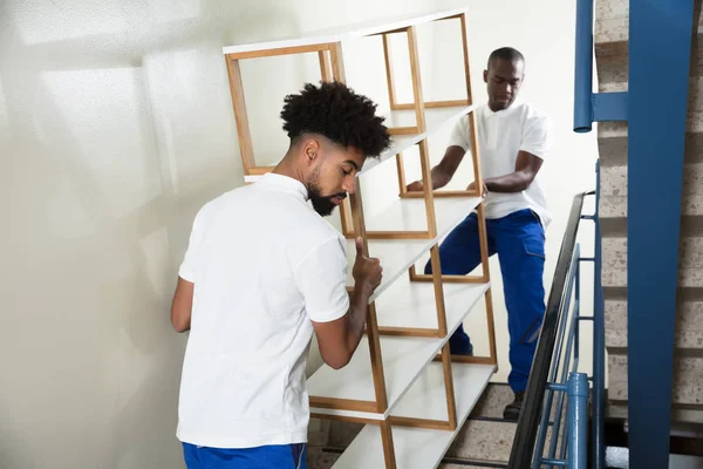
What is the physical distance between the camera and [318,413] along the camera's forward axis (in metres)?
2.57

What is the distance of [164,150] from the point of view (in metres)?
2.28

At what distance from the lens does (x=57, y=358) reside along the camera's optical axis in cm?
190

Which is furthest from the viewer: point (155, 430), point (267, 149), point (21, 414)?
point (267, 149)

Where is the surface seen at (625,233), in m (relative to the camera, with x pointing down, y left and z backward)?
(0.00, -0.79, -2.27)

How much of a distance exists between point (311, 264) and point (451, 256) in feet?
6.90

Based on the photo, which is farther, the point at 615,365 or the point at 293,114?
the point at 615,365

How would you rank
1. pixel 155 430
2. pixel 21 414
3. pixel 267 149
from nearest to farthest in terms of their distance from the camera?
1. pixel 21 414
2. pixel 155 430
3. pixel 267 149

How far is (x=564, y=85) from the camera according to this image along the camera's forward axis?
17.0 feet

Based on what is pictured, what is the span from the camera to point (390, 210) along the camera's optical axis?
11.1 feet

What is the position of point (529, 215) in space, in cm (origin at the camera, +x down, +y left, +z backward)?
(-9, -82, -366)

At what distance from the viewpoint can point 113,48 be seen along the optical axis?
205 cm

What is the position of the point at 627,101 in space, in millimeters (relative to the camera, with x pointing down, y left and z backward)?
(-325, -674, -1925)

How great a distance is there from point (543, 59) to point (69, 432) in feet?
13.5

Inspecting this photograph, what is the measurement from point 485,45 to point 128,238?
3675 mm

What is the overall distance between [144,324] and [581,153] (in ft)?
12.6

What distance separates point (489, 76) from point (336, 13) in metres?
0.81

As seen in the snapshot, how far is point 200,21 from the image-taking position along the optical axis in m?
2.43

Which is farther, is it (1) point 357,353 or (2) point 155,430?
(1) point 357,353

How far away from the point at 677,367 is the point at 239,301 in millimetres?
1512

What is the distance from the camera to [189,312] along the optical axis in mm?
2137

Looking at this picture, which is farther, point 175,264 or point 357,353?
point 357,353

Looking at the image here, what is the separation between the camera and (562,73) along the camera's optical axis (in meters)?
5.16
